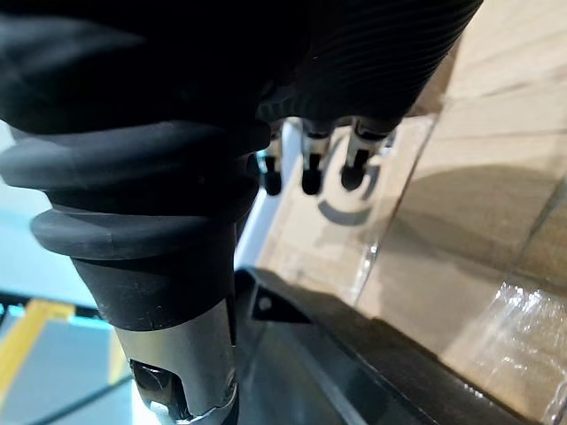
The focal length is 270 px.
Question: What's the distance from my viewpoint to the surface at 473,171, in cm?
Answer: That's 15.3 cm.

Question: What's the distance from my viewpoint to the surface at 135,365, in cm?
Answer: That's 7.4 cm.

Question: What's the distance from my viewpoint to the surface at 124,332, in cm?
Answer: That's 6.9 cm.

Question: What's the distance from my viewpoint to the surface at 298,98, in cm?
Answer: That's 8.4 cm.

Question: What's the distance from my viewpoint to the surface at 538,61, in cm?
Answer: That's 13.7 cm.

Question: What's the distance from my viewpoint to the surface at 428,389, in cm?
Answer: That's 8.8 cm.

